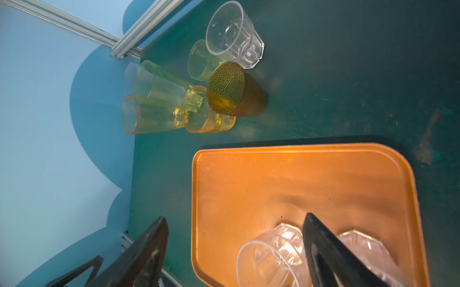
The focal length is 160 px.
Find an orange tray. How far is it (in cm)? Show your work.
Position in the image: (257, 187)
Endpoints: (192, 215), (419, 215)
Size in the image = 419 - 192 = 227 px
Actual size ≈ 38.8 cm
Depth = focal length × actual size / size in the image = 160 × 38.8 / 227 = 27.3 cm
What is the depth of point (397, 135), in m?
0.197
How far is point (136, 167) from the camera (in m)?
0.643
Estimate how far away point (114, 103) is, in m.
0.641
